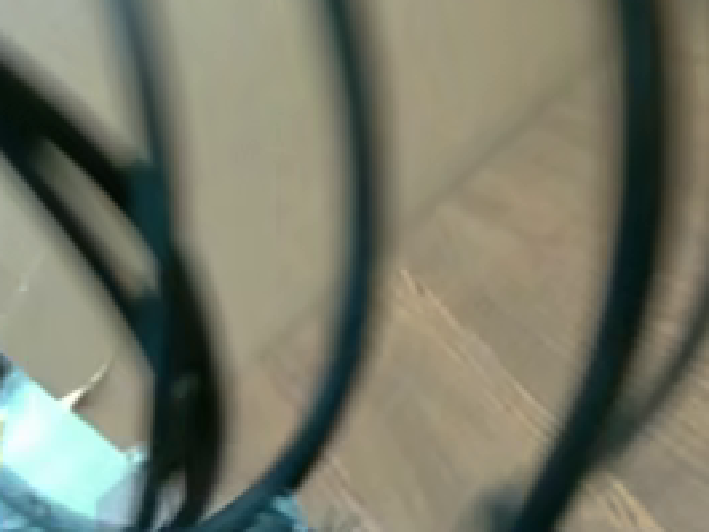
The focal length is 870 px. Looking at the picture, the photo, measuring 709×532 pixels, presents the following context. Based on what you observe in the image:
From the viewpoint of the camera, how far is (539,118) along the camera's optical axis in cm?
99.9

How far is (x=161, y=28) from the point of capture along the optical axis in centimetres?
85.6

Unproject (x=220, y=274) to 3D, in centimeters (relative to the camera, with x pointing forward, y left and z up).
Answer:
(97.0, 14.4, -0.8)

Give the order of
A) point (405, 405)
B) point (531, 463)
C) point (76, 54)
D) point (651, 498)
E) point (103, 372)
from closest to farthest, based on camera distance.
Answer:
1. point (651, 498)
2. point (531, 463)
3. point (405, 405)
4. point (76, 54)
5. point (103, 372)

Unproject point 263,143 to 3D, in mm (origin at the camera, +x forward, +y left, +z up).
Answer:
(931, 94, 131)

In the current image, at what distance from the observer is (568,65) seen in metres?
1.01

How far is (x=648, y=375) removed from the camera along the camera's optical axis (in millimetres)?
632

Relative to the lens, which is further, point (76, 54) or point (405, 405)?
point (76, 54)

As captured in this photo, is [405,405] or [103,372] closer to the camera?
[405,405]

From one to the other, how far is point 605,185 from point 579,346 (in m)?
0.20

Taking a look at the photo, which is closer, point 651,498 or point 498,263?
point 651,498

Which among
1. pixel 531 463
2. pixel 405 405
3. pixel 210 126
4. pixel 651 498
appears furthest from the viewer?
pixel 210 126

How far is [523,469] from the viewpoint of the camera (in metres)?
0.65

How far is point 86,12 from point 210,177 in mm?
202

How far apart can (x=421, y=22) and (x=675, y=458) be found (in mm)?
558

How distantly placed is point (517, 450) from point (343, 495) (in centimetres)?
16.9

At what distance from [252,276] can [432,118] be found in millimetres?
270

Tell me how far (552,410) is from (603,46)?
0.53 m

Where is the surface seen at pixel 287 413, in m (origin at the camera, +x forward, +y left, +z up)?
(0.894, 0.065, -0.148)

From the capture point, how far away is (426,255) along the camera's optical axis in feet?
3.08

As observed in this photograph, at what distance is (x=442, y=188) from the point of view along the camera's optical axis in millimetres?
1018

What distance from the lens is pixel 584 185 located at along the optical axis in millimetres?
847

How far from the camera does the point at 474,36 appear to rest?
0.96 metres
